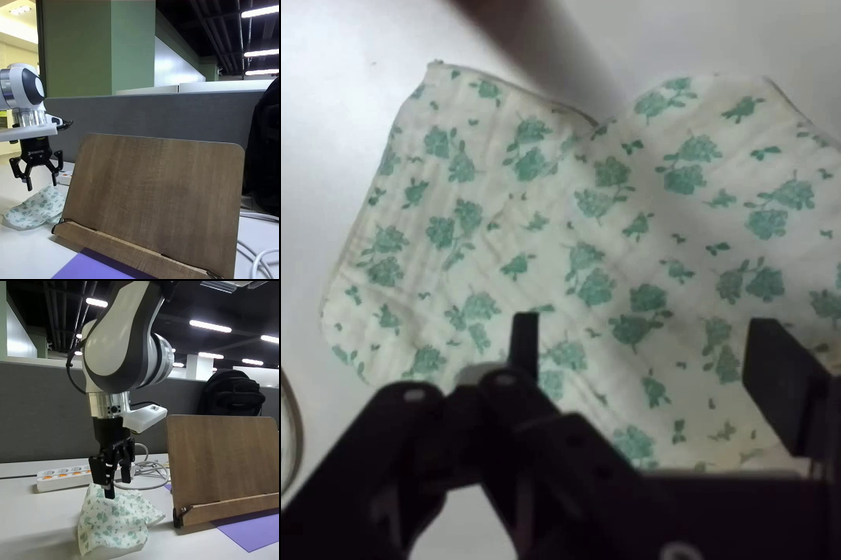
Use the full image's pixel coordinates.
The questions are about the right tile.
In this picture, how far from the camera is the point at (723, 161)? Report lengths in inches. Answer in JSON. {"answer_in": 8.9}
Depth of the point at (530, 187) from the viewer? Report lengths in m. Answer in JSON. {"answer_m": 0.232}
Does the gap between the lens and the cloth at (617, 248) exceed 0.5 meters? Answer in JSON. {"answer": false}
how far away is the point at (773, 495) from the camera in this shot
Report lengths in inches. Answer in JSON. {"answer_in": 3.7}
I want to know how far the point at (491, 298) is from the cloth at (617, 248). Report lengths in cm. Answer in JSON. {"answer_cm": 5.7}
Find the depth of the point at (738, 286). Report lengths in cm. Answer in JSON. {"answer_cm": 22.3}
